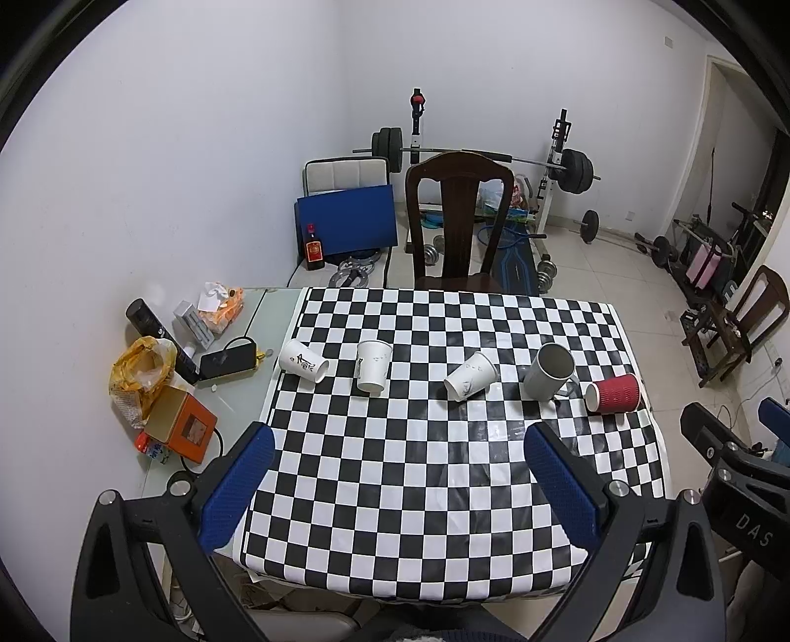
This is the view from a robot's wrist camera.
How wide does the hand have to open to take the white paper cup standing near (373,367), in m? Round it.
0.06 meters.
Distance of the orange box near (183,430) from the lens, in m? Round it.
0.44 meters.
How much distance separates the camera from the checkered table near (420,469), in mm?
487 millimeters.
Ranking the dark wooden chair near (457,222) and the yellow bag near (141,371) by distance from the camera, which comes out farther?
The dark wooden chair.
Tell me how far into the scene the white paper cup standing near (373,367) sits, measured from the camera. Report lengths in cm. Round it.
56 centimeters.
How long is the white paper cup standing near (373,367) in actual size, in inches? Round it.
4 inches.
